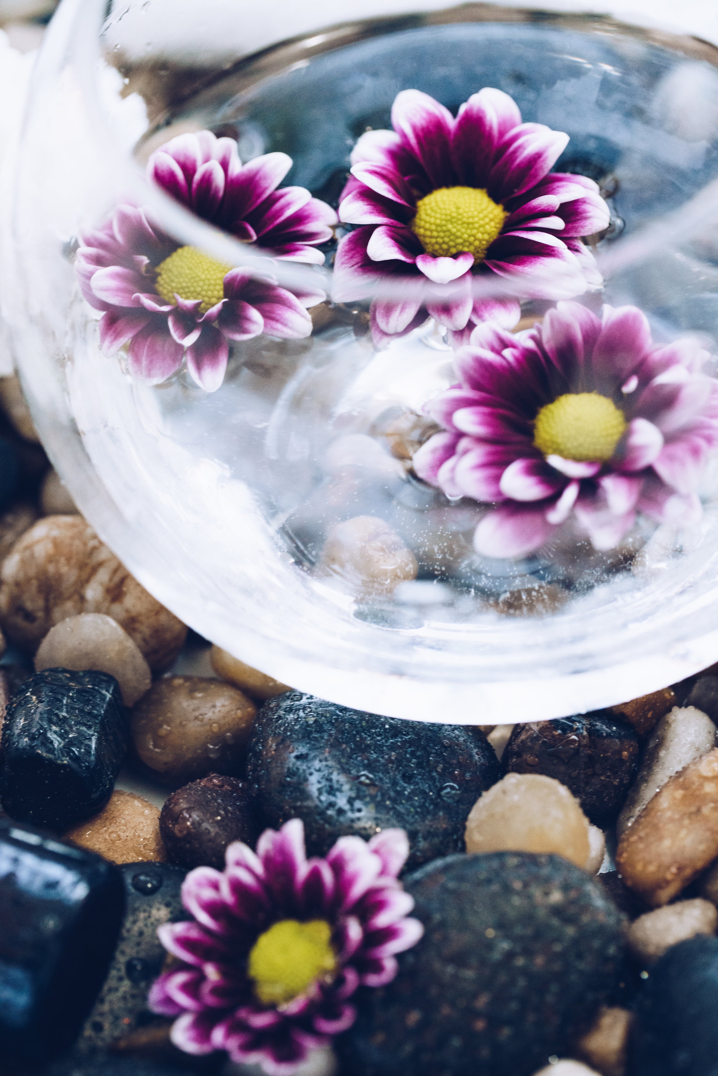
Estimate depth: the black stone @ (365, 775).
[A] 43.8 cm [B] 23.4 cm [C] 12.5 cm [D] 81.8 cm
[B]
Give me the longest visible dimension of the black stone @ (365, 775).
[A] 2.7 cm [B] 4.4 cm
[B]
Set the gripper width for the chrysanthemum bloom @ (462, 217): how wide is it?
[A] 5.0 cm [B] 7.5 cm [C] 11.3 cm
[A]
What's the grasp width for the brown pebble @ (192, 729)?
2.1 cm
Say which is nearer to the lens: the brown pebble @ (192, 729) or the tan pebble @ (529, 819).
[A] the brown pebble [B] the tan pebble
[B]
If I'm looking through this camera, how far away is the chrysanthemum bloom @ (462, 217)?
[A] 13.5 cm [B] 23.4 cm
[B]
